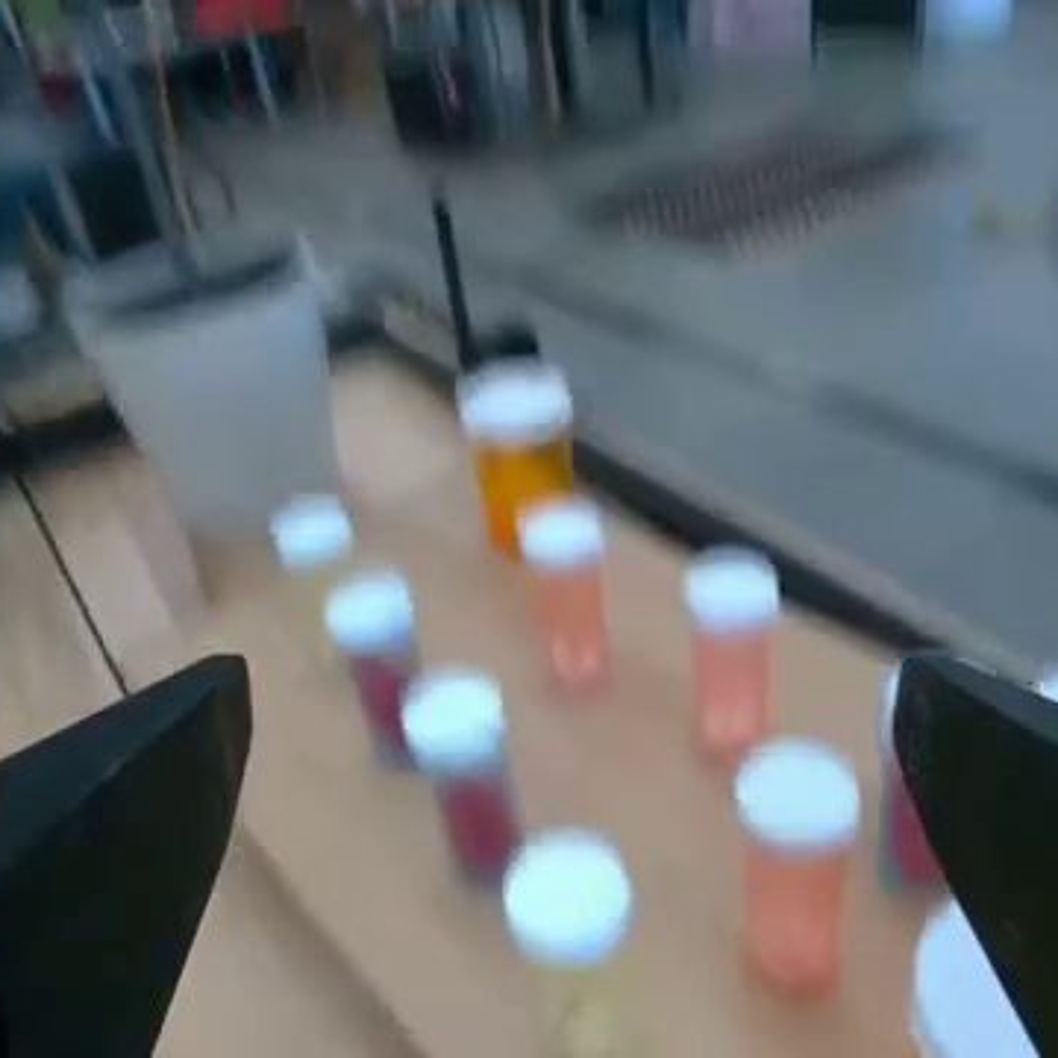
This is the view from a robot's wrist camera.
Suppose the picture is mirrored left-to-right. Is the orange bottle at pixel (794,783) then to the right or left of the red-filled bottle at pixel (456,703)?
Left
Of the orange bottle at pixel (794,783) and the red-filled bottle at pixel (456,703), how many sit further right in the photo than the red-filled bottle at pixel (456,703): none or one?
One
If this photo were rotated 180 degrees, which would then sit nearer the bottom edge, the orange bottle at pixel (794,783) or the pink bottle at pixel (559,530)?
The pink bottle
